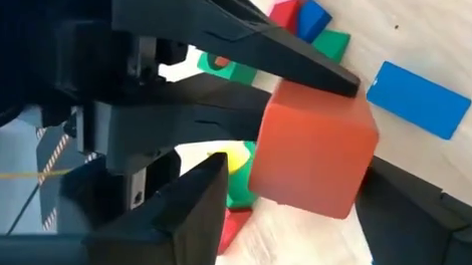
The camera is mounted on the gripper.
Would the red block located at (284, 12) remain out ahead of the end effector after it moves 400mm forward? Yes or no?
No
